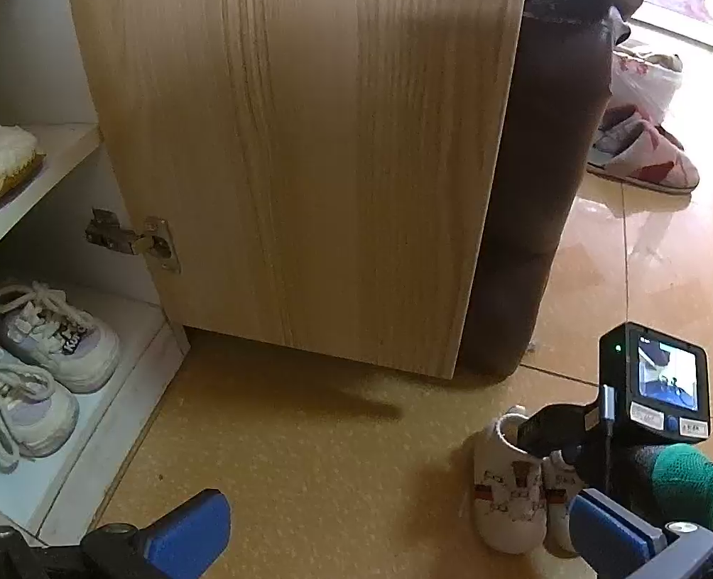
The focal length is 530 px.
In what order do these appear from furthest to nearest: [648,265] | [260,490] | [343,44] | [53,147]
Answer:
[648,265] > [260,490] > [53,147] > [343,44]

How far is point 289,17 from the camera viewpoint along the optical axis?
27.6 cm

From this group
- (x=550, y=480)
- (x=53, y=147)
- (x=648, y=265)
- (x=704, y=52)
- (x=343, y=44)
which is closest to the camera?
(x=343, y=44)

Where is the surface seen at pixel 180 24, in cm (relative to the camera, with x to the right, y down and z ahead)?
(-11.2, -16.9, 29.2)

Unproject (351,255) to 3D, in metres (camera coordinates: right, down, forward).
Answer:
(-0.004, -0.026, 0.396)

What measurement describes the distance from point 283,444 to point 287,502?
63 mm

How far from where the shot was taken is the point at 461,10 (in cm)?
24.9

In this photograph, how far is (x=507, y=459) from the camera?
42.4 centimetres

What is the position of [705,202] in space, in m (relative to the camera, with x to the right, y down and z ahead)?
(0.631, -0.183, 0.817)

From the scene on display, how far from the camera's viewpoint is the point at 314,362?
1.889 ft

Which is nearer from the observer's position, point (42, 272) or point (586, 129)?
point (586, 129)

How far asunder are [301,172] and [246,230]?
0.251 feet

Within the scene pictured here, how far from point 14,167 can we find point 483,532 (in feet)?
1.537

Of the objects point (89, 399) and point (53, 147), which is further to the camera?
point (89, 399)

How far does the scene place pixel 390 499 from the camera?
46.4cm

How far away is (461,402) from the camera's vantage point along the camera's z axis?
0.536 m

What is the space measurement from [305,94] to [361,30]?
57 mm

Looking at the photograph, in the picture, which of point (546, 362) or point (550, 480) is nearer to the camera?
point (550, 480)

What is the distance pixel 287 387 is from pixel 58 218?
0.298 meters

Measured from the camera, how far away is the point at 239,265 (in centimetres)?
43.6

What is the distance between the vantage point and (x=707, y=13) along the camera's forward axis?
5.242ft

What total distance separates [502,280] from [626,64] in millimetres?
708

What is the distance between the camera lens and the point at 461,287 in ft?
1.275
